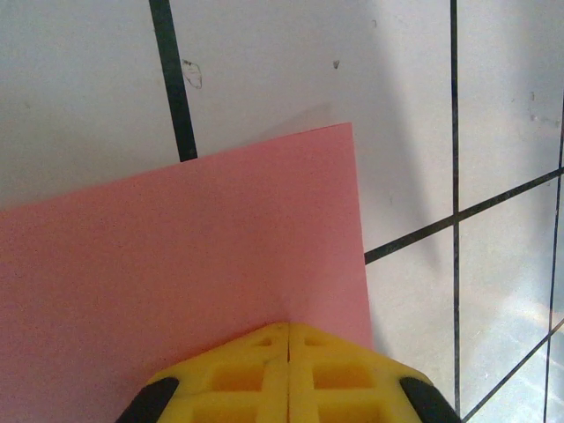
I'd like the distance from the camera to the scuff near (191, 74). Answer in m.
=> 0.071 metres.
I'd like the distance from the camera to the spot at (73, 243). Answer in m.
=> 0.060 metres.
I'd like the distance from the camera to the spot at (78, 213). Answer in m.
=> 0.060 metres.
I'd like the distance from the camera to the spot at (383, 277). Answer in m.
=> 0.115 metres.
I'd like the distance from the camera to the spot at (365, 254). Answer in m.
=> 0.108 metres.
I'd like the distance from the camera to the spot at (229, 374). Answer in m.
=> 0.072 metres.
